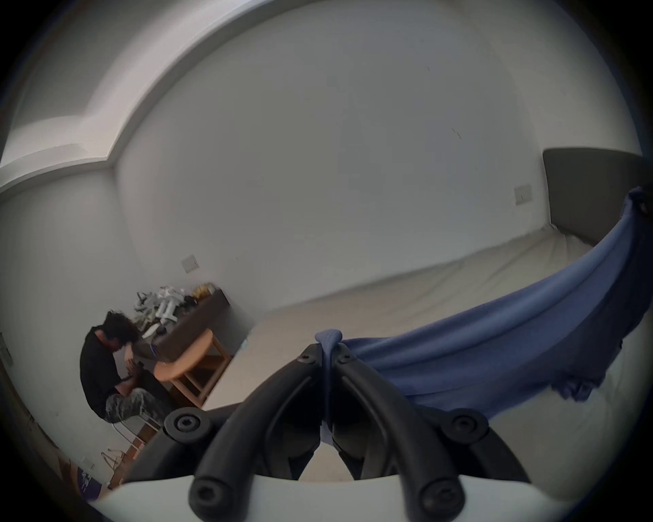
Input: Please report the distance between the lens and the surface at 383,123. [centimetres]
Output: 72.2
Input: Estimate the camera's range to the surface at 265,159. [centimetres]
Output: 85.6
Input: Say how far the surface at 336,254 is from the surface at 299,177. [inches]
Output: 16.8
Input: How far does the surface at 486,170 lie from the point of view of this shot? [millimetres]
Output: 698
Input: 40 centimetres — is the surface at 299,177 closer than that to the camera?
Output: No
